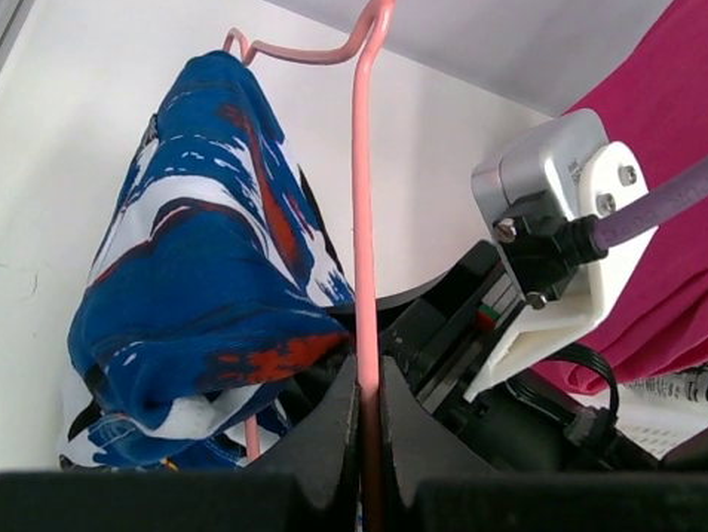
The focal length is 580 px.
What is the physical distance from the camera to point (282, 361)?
209 mm

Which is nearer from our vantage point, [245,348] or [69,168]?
[245,348]

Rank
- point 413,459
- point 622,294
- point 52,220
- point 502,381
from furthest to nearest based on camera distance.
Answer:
point 52,220 → point 622,294 → point 502,381 → point 413,459

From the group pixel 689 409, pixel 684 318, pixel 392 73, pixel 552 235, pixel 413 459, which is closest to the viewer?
pixel 413 459

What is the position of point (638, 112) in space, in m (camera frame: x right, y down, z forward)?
(0.223, -0.120, 0.449)

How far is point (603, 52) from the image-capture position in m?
0.670

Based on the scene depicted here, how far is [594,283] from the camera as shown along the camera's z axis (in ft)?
0.472

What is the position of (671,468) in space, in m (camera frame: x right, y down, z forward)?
(0.088, 0.056, 0.153)

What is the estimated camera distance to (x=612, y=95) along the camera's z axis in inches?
19.11

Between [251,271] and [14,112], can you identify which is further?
[14,112]

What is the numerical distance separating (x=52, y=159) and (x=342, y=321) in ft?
1.152

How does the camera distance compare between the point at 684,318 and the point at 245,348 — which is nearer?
the point at 245,348

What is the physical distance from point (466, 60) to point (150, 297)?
0.585m

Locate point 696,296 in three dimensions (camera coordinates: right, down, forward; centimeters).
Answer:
(20.7, 1.8, 33.9)

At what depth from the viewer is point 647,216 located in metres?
0.131

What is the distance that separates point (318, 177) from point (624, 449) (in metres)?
0.418

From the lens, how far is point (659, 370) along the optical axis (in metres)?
0.392

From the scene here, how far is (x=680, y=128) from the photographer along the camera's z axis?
0.405 m

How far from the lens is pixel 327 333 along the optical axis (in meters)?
0.224

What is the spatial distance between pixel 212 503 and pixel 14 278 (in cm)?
45.6

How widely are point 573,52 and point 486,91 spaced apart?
4.24 inches

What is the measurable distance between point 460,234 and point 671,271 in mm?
248

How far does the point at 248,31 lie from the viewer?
0.624 metres
